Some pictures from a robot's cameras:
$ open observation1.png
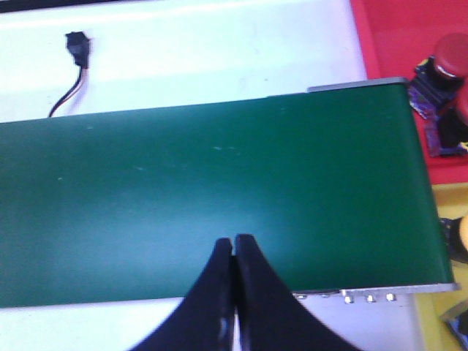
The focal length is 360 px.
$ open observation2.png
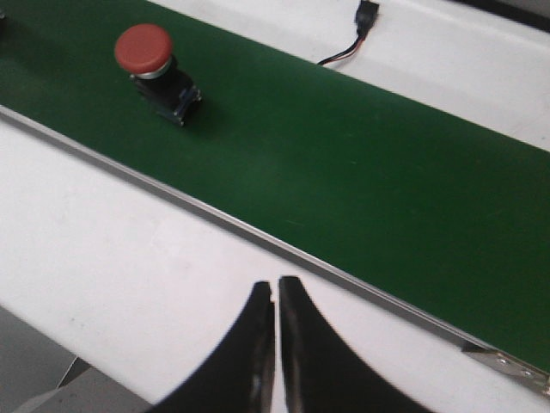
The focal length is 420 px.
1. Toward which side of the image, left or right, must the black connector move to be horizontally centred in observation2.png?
Left
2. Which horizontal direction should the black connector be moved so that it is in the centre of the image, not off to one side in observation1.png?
Right
